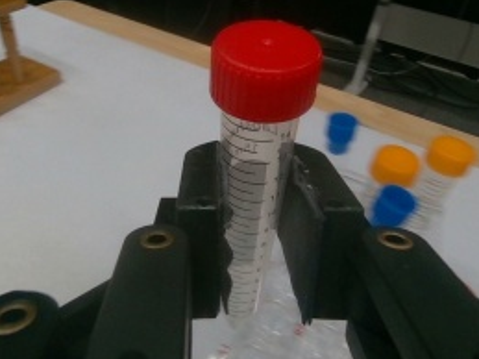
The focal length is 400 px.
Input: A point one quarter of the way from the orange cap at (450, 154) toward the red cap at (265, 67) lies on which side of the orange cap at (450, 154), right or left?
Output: Left.
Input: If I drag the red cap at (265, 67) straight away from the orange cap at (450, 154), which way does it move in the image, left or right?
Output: Left.
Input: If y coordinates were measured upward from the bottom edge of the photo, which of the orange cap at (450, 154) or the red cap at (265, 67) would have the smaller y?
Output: The orange cap.
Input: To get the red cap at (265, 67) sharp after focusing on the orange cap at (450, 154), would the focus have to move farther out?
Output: No.
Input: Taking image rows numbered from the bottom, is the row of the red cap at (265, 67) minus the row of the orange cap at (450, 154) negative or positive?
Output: Positive.
